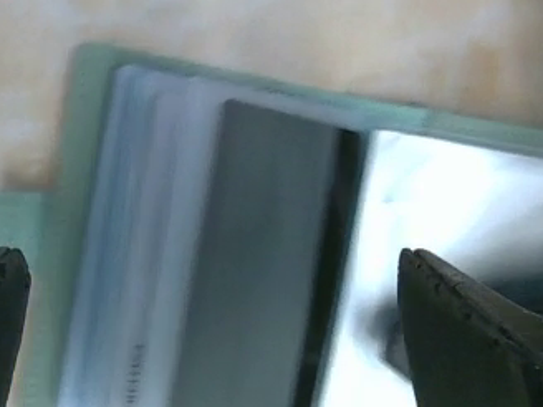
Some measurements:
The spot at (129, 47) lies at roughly 0.189 m from the camera.
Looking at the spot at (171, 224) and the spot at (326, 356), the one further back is the spot at (326, 356).
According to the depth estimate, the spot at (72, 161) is 0.187 m from the camera.
